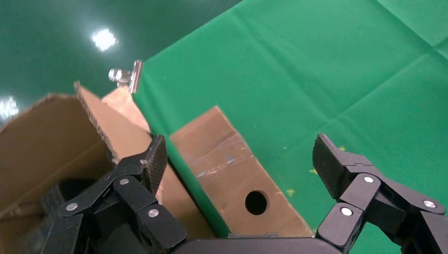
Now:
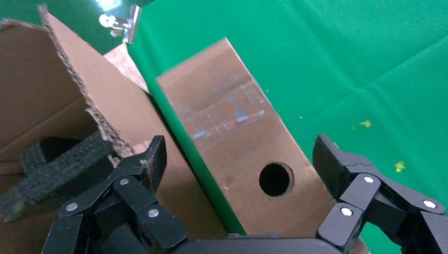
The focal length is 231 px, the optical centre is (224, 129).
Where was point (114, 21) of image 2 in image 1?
[121, 76]
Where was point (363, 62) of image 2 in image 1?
[334, 96]
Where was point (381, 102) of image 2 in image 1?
[353, 130]
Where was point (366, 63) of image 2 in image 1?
[337, 97]
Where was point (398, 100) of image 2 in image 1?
[367, 127]
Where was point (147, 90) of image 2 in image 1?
[151, 132]
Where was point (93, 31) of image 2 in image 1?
[103, 84]
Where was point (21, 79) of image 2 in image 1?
[52, 134]
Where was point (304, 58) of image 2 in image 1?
[284, 96]
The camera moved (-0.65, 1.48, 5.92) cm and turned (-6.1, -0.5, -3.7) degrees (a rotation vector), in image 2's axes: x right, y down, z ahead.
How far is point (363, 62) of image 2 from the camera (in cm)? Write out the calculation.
Same point in image 1: (334, 96)
Lens distortion: small
Corrected for the turn = (334, 96) rotated by (6.1, 0.5, 3.7) degrees = (341, 78)
Parallax in x = 341 - 363 = -22 px
Pixels from centre = 341 - 224 = 117 px
Depth = (focal length * move right - pixels from centre * move ahead) / parallax = (231 * (-0.65) - 117 * 5.92) / (-22) = (-150.15 - 692.64) / (-22) = -842.79 / (-22) = 38.3 cm
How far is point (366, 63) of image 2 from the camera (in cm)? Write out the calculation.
Same point in image 1: (337, 97)
Lens distortion: small
Corrected for the turn = (337, 97) rotated by (6.1, 0.5, 3.7) degrees = (344, 79)
Parallax in x = 344 - 366 = -22 px
Pixels from centre = 344 - 224 = 120 px
Depth = (focal length * move right - pixels from centre * move ahead) / parallax = (231 * (-0.65) - 120 * 5.92) / (-22) = (-150.15 - 710.4) / (-22) = -860.55 / (-22) = 39.1 cm
